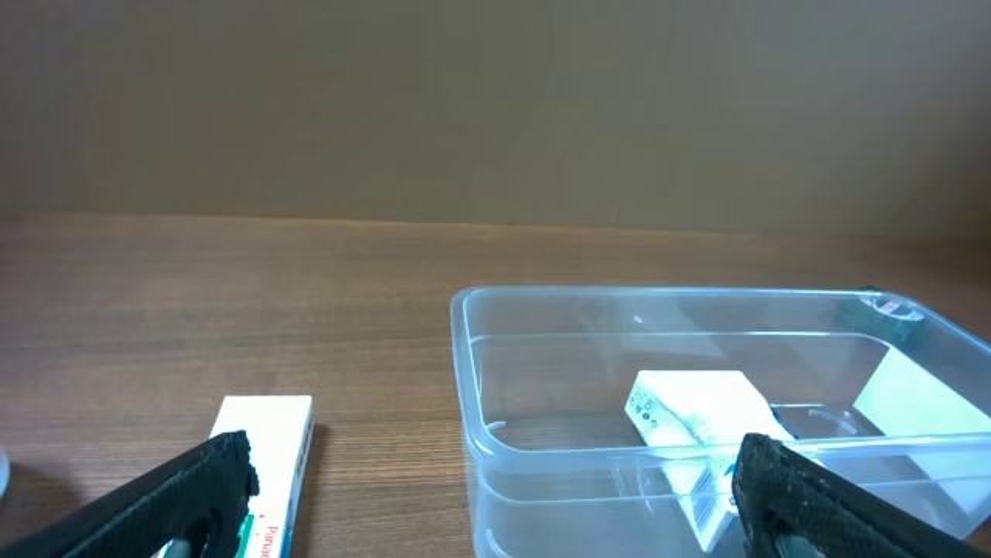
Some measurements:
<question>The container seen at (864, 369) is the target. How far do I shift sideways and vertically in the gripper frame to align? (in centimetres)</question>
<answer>Right 26.5 centimetres and down 14.4 centimetres.</answer>
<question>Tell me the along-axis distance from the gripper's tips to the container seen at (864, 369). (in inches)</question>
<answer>8.8 inches.</answer>
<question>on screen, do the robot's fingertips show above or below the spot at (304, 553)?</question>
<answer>Above.</answer>
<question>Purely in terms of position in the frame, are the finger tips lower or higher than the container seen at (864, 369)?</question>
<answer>Lower.</answer>
